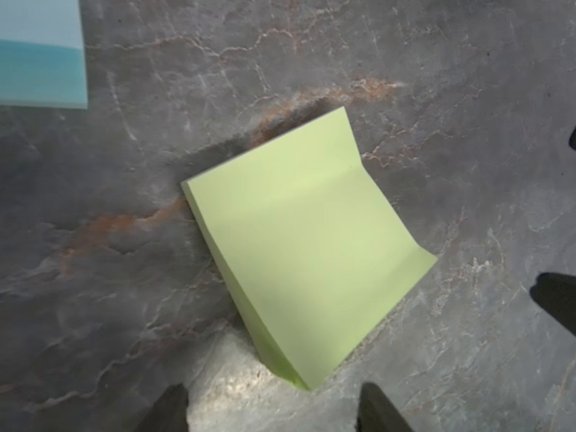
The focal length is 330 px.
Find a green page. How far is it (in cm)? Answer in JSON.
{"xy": [318, 256], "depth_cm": 14.1}
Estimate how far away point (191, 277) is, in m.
0.118
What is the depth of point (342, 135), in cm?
15.0
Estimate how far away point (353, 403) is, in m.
0.153
